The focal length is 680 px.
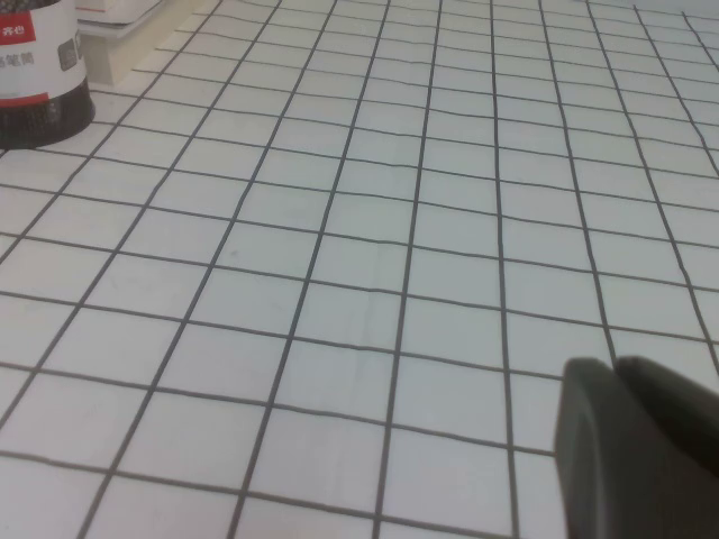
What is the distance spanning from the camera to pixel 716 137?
0.479 meters

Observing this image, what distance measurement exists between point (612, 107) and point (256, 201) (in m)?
0.287

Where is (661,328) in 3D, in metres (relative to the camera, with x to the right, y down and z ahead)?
(0.147, 0.024, 0.323)

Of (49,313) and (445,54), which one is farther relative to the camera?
(445,54)

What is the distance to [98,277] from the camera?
32.3 cm

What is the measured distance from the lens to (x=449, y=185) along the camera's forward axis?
406 millimetres

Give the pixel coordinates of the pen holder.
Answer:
[41,78]

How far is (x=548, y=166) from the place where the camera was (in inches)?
16.97

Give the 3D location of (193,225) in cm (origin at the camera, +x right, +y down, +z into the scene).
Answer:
(-8.3, -2.8, 36.0)

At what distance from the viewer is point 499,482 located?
0.253m

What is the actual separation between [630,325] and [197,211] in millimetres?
228

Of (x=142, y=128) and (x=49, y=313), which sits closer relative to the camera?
(x=49, y=313)

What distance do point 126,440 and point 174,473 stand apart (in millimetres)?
24

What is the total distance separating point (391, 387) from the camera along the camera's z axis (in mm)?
283

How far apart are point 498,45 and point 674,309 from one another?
0.327m

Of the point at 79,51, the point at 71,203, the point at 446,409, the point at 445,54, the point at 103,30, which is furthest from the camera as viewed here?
the point at 445,54

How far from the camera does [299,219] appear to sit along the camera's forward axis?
0.370 m

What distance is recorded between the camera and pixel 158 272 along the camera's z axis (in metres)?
0.329
